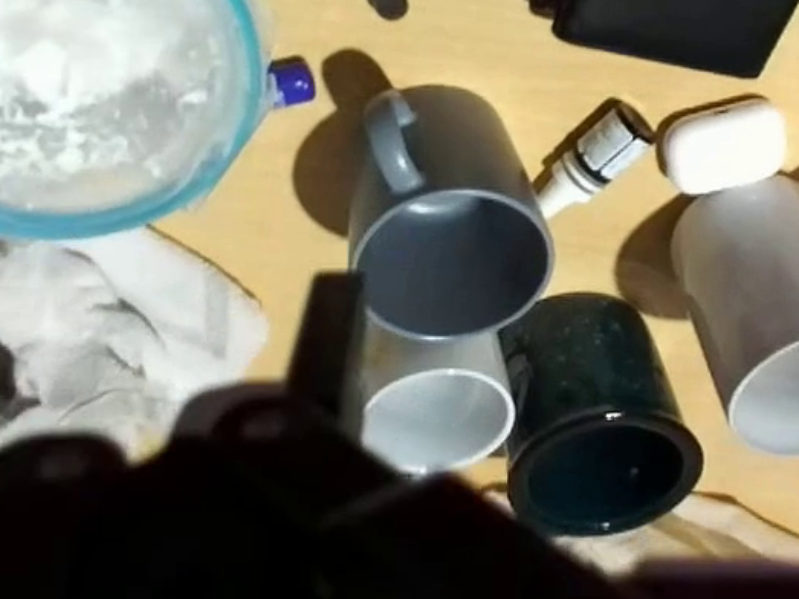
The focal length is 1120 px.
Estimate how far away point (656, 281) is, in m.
0.628
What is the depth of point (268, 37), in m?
0.424
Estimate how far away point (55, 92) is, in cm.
41.0
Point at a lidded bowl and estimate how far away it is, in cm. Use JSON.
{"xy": [23, 46], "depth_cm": 39.6}
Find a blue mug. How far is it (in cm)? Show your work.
Location: (605, 413)
Edges: (601, 293), (605, 533)
Size in the image = sqrt((605 - 601)**2 + (533 - 293)**2) = 240 px
True size ~ 13.2 cm
Distance = focal length * true size / size in the image = 1120 * 13.2 / 240 = 61.6 cm
